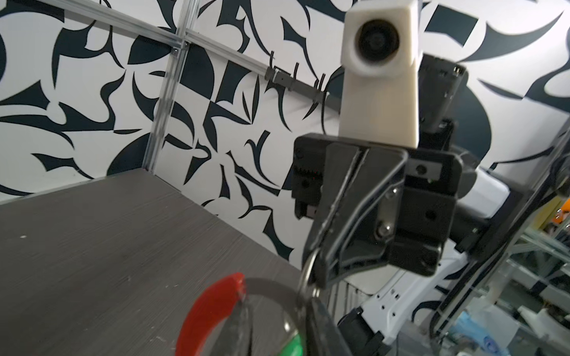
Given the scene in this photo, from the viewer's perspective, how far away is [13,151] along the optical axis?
53.3 cm

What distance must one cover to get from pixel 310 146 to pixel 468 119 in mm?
645

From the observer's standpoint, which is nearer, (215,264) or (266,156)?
(215,264)

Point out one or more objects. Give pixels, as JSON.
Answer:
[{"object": "keyring", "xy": [208, 319]}]

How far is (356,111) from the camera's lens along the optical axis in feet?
0.564

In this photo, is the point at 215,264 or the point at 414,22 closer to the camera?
the point at 414,22

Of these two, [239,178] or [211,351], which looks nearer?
[211,351]

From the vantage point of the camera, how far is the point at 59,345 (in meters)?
0.378

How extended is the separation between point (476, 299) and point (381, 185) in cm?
91.6

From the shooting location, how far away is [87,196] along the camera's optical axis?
2.139 ft

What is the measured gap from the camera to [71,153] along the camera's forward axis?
0.653 metres

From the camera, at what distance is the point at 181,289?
1.786 feet

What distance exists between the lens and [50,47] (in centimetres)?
50.9

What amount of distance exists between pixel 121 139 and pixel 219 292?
0.837 m

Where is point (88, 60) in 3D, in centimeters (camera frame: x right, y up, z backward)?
(-46.7, 26.2, -58.9)

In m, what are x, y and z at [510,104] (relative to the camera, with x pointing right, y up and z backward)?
(0.523, 0.161, -0.612)

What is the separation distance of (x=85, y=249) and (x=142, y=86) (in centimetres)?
46.0

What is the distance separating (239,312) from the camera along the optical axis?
3.26 inches
